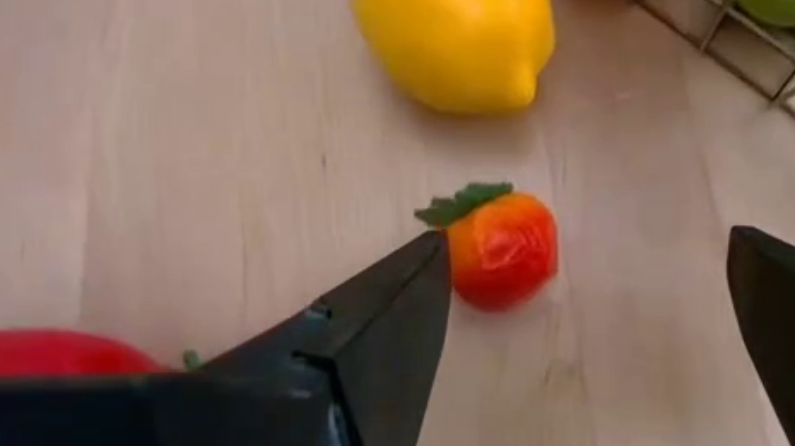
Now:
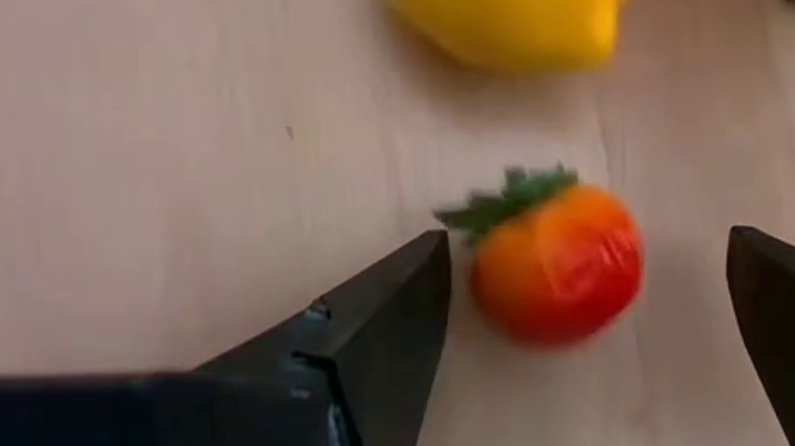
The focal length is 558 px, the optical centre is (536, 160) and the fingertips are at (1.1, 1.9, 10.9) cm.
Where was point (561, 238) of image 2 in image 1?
[488, 227]
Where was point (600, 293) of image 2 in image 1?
[520, 269]
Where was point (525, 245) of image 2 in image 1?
[467, 234]
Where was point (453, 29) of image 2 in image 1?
[424, 88]
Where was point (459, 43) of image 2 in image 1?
[429, 97]
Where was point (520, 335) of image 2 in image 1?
[465, 299]
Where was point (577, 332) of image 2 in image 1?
[505, 300]
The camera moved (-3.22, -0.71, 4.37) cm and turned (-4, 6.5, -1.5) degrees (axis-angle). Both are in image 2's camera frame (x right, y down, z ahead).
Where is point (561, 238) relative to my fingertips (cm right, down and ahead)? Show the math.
In image 1: (488, 227)
Lens distortion: small
Corrected for the turn = (488, 227) rotated by (4, -6.5, 1.5) degrees = (423, 186)
Parallax in x = 423 − 561 = -138 px
Pixels from centre = 423 − 536 = -113 px
Depth = (focal length × move right − pixels from centre × move ahead) ÷ parallax = (558 × (-3.22) − (-113) × 4.37) ÷ (-138) = (-1796.76 − (-493.81)) ÷ (-138) = -1302.95 ÷ (-138) = 9.4 cm
Right of the camera = (x − centre x) × depth ÷ focal length = (561 − 536) × 9.4 ÷ 558 = 0.4 cm
Down from the camera = (y − centre y) × depth ÷ focal length = (238 − 160) × 9.4 ÷ 558 = 1.3 cm
From the fingertips = (right, down, depth) − fingertips = (0.4, 1.3, 9.4) − (1.1, 1.9, 10.9) = (-0.7, -0.6, -1.5) cm
Would closing now pinch that exact spot? maybe
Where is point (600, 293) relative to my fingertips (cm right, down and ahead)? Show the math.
In image 1: (520, 269)
Lens distortion: small
Corrected for the turn = (520, 269) rotated by (4, -6.5, 1.5) degrees = (454, 229)
Parallax in x = 454 − 600 = -146 px
Pixels from centre = 454 − 536 = -82 px
Depth = (focal length × move right − pixels from centre × move ahead) ÷ parallax = (558 × (-3.22) − (-82) × 4.37) ÷ (-146) = (-1796.76 − (-358.34)) ÷ (-146) = -1438.42 ÷ (-146) = 9.9 cm
Right of the camera = (x − centre x) × depth ÷ focal length = (600 − 536) × 9.9 ÷ 558 = 1.1 cm
Down from the camera = (y − centre y) × depth ÷ focal length = (293 − 160) × 9.9 ÷ 558 = 2.4 cm
From the fingertips = (right, down, depth) − fingertips = (1.1, 2.4, 9.9) − (1.1, 1.9, 10.9) = (0.0, 0.5, -1.0) cm
Would closing now pinch that exact spot? yes
